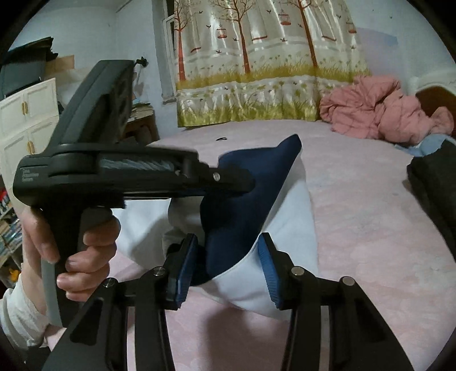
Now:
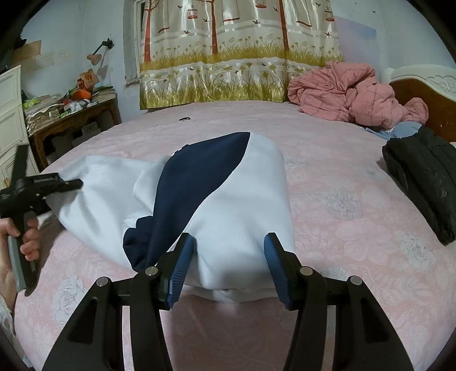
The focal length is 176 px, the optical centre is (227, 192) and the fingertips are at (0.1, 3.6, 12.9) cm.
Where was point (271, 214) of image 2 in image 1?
[293, 232]
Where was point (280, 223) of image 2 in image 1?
[302, 242]
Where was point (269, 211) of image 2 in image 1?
[291, 229]
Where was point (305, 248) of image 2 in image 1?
[320, 266]
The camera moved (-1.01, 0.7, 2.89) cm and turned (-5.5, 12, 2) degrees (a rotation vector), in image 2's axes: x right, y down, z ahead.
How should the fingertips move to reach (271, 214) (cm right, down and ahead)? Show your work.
In image 1: (293, 232)
Lens distortion: too large to triangulate
Estimated depth: about 13.7 cm
Right of the camera = (x - centre x) * depth / focal length = (271 - 227) * 13.7 / 176 = 3.4 cm
Down from the camera = (y - centre y) * depth / focal length = (214 - 192) * 13.7 / 176 = 1.7 cm
From the fingertips = (right, down, depth) - fingertips = (3.4, 1.7, 13.7) - (0.1, 3.6, 12.9) = (3.3, -1.9, 0.8) cm
Between the fingers? maybe
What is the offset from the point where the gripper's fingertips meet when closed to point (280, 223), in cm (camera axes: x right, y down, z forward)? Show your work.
In image 1: (302, 242)
Lens distortion: too large to triangulate
Estimated depth: about 13.3 cm
Right of the camera: about 4.2 cm
Down from the camera: about 2.4 cm
From the fingertips = (right, down, depth) - fingertips = (4.2, 2.4, 13.3) - (0.1, 3.6, 12.9) = (4.1, -1.2, 0.4) cm
Between the fingers? maybe
